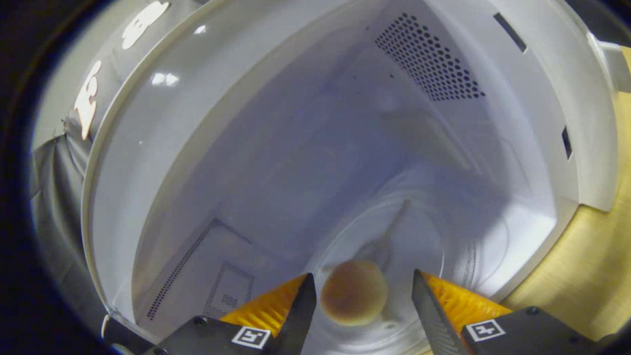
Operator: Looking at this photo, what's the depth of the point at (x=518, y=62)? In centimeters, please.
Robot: 4.8 cm
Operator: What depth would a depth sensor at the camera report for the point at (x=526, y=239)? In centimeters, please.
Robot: 9.5 cm
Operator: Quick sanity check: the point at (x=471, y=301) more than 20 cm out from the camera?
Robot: no
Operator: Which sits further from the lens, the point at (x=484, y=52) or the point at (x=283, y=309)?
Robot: the point at (x=283, y=309)
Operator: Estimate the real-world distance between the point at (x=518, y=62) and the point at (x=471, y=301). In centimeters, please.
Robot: 13.0 cm
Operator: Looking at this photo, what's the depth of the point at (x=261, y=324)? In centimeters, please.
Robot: 6.9 cm
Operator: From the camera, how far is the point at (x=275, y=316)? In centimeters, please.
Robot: 7.7 cm
